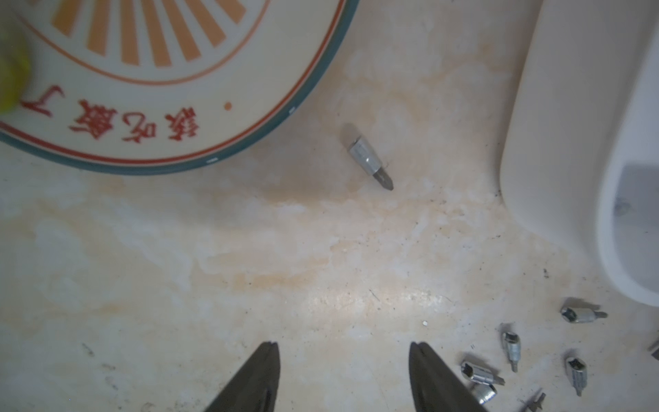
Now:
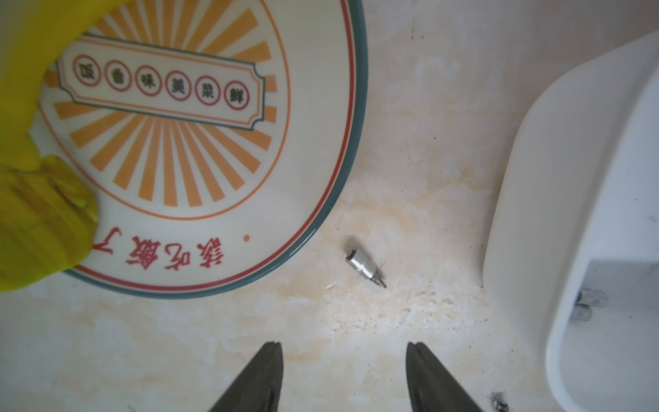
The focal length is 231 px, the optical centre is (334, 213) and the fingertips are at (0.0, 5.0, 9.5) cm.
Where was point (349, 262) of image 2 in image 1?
[351, 151]
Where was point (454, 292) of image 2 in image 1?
[467, 201]
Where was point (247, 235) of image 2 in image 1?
[228, 102]
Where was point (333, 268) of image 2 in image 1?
[332, 166]
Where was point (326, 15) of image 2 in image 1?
out of view
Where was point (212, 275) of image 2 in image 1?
[183, 148]
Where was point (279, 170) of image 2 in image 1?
[269, 19]
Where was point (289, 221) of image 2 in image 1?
[279, 82]
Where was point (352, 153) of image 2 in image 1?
out of view
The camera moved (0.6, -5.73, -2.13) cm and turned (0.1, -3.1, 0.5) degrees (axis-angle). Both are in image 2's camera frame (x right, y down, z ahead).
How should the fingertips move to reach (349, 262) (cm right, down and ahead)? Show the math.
Same point in image 1: (351, 151)
Lens distortion: small
Corrected for the turn = (351, 151) rotated by (-0.1, 3.1, -0.5) degrees = (363, 151)
Disparity in y = 151 - 262 = -111 px
Pixels from centre = 151 - 213 = -62 px
Depth = (focal length * move down - pixels from centre * move ahead) / disparity = (231 * (-5.73) - (-62) * (-2.13)) / (-111) = (-1323.63 - 132.06) / (-111) = -1455.69 / (-111) = 13.1 cm
Right of the camera ≈ 0.9 cm
Down from the camera ≈ 2.6 cm
Offset = (right, down, depth) - fingertips = (0.9, 2.6, 13.1) - (0.0, 5.0, 9.5) = (0.9, -2.4, 3.6) cm
Between the fingers? no
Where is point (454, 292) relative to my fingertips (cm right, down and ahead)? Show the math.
Same point in image 1: (467, 201)
Lens distortion: small
Corrected for the turn = (467, 201) rotated by (-0.1, 3.1, -0.5) degrees = (484, 200)
Disparity in y = 200 - 292 = -92 px
Pixels from centre = 200 - 213 = -13 px
Depth = (focal length * move down - pixels from centre * move ahead) / disparity = (231 * (-5.73) - (-13) * (-2.13)) / (-92) = (-1323.63 - 27.69) / (-92) = -1351.32 / (-92) = 14.7 cm
Right of the camera ≈ 7.7 cm
Down from the camera ≈ 4.7 cm
Offset = (right, down, depth) - fingertips = (7.7, 4.7, 14.7) - (0.0, 5.0, 9.5) = (7.7, -0.3, 5.2) cm
Between the fingers? no
